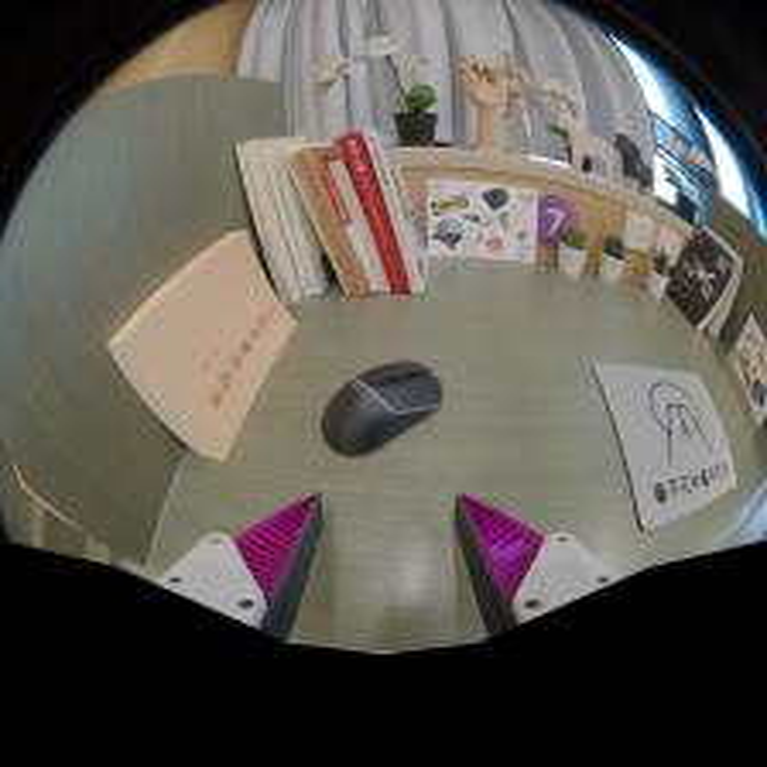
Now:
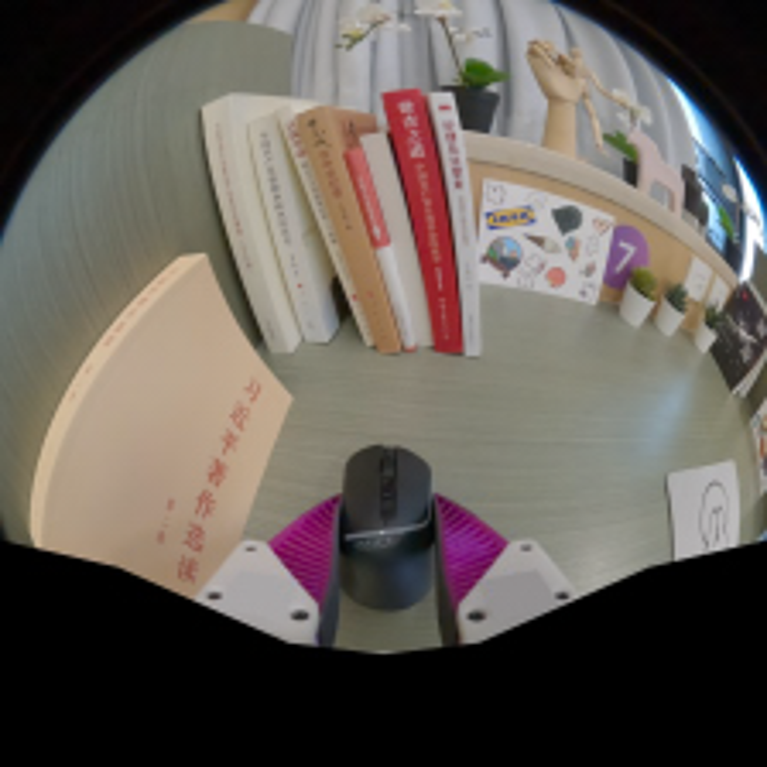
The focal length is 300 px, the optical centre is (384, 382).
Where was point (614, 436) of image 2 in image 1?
[532, 334]
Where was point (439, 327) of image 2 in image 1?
[391, 274]
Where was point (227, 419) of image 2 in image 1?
[254, 321]
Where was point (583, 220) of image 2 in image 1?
[510, 197]
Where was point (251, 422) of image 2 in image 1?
[269, 328]
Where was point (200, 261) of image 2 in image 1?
[242, 235]
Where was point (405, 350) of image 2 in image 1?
[371, 293]
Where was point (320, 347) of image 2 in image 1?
[315, 298]
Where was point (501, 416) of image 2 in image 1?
[434, 322]
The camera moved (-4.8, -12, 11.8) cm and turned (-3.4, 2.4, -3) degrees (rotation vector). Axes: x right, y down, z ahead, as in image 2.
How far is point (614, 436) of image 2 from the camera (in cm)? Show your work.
Match in image 1: (532, 334)
Lens distortion: too large to triangulate
Estimated depth ≈ 21.6 cm
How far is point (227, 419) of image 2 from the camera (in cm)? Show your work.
Match in image 1: (254, 321)
Lens distortion: too large to triangulate
Estimated depth ≈ 18.0 cm
